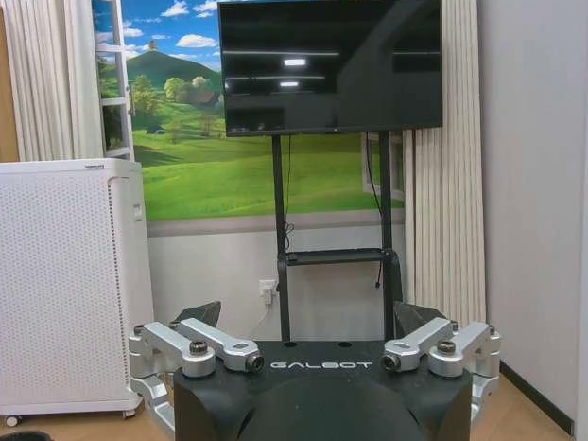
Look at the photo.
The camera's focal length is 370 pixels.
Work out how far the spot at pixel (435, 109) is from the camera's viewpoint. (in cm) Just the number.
164.0
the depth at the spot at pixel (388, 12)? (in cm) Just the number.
159.4
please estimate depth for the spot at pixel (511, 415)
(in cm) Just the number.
142.9
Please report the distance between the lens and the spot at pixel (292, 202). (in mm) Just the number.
1912
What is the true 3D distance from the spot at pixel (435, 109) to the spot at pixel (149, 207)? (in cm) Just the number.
146.1
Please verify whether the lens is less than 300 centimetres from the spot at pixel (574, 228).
Yes
